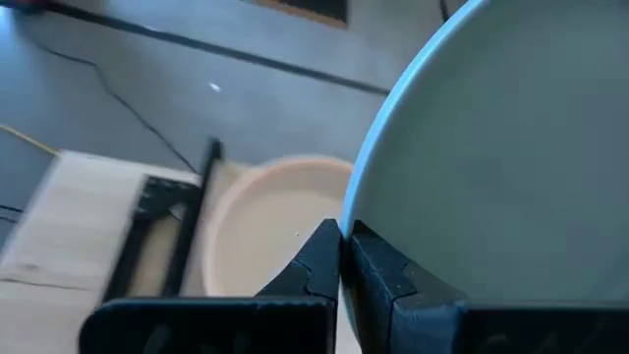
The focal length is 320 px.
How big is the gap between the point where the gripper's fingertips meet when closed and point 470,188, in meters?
0.06

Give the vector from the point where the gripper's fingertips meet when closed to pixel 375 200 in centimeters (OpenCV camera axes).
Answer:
(1.1, -1.2, 0.4)

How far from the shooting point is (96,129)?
1376 mm

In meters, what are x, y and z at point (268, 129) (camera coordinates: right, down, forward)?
(-0.243, -0.258, 1.628)

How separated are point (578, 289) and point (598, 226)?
0.03 metres

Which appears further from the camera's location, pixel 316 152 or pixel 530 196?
pixel 316 152

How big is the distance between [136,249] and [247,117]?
1.32 metres

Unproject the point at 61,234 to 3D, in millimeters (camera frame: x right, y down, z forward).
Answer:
(-299, 64, 368)

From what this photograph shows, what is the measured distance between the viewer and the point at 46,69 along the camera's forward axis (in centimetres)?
145.6

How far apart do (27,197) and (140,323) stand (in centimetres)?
155.3

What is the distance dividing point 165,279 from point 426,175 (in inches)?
13.98

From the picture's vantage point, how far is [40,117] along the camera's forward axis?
1337 mm

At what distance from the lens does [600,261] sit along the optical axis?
0.15m

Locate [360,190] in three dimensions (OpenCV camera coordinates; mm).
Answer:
(14, 3, 102)

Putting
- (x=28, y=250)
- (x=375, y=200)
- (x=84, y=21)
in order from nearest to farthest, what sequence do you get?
(x=375, y=200) < (x=28, y=250) < (x=84, y=21)

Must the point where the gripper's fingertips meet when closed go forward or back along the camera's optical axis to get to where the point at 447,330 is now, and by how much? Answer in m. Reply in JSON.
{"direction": "back", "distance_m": 0.067}

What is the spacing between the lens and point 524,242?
0.14m

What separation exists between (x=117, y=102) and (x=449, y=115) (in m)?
1.71

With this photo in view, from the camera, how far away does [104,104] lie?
1.45 m

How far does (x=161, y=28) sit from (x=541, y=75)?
2.09m

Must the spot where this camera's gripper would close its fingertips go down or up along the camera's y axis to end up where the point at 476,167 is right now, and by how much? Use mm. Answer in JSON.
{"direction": "up", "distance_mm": 24}

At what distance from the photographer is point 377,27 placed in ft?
7.79

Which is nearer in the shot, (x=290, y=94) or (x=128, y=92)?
(x=128, y=92)

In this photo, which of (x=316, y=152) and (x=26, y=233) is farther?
(x=316, y=152)

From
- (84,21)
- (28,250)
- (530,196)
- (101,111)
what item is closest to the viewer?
(530,196)

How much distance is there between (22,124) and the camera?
130.2cm

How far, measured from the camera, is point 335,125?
1764 mm
